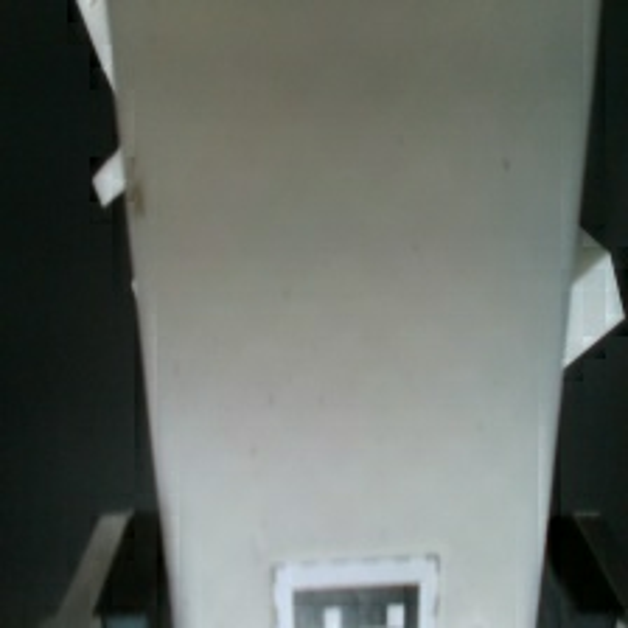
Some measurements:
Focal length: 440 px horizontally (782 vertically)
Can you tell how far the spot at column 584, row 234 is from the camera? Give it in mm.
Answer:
Estimated at 224 millimeters.
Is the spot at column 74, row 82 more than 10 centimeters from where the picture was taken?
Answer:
yep
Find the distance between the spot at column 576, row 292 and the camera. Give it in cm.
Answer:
20.5 centimeters, roughly.
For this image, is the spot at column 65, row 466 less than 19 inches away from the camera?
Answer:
yep
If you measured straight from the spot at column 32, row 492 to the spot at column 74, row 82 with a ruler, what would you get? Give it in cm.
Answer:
About 14.3 centimeters apart.
